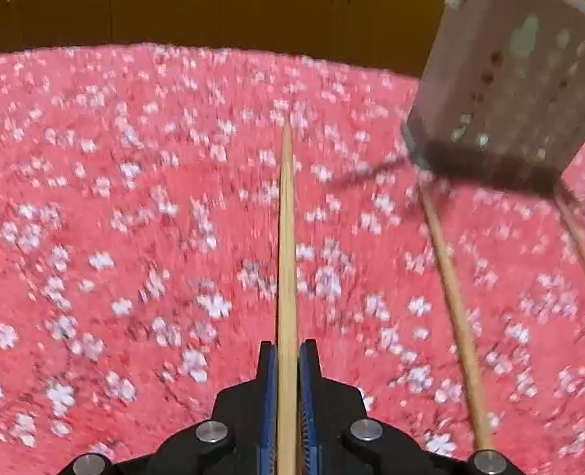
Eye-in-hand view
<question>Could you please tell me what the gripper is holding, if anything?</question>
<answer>The gripper is holding a slender, pale wooden stick that looks like a chopstick.</answer>
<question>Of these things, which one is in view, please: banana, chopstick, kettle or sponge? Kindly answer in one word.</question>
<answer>Chopstick</answer>
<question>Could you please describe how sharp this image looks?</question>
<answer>The image is somewhat soft and blurry.</answer>
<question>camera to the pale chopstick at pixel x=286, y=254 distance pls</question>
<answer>about 15.5 centimetres</answer>
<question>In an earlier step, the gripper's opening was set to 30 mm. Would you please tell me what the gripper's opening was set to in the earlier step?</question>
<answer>The gripper's opening was set to 30 mm.</answer>
